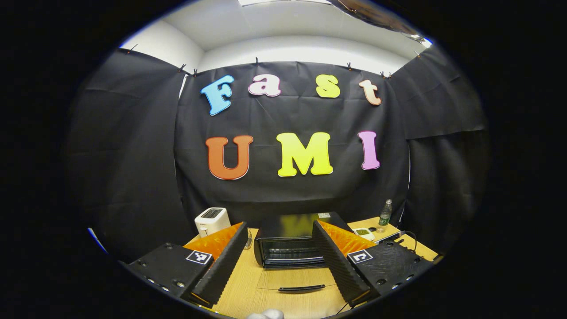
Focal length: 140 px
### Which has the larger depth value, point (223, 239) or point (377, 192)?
point (377, 192)

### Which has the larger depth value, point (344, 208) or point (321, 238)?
point (344, 208)

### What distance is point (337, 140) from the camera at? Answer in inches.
32.8

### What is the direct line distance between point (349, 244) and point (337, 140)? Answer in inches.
33.1

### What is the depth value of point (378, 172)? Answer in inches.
31.9

